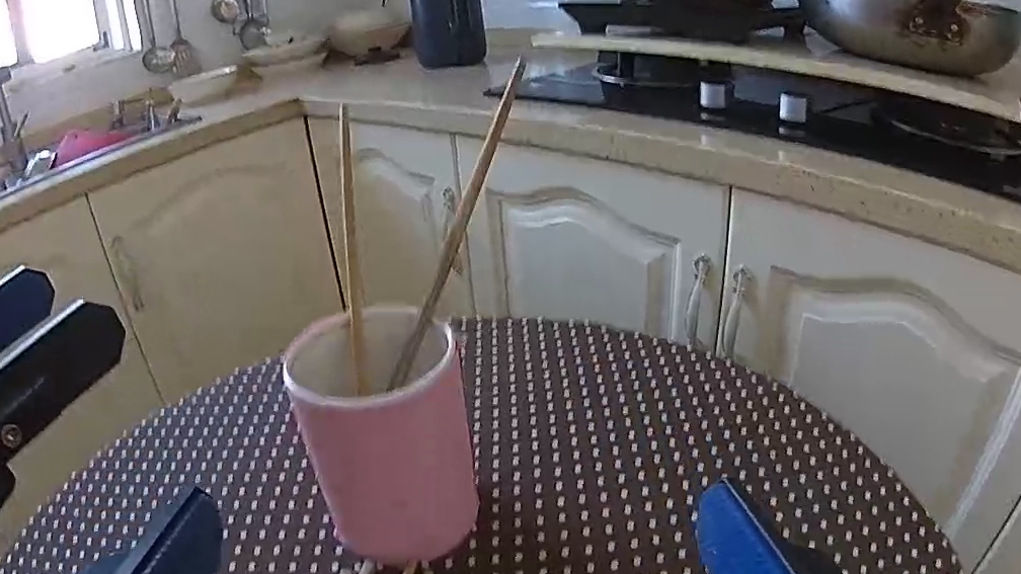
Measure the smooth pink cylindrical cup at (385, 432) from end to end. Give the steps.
Actual span ≈ 12.8 cm
Edges: (359, 321), (417, 563)
Span in pixels = √((417 - 359)² + (563 - 321)²) = 249 px
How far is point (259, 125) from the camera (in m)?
1.05
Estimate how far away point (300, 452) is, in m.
0.39
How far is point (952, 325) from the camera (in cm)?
44.5
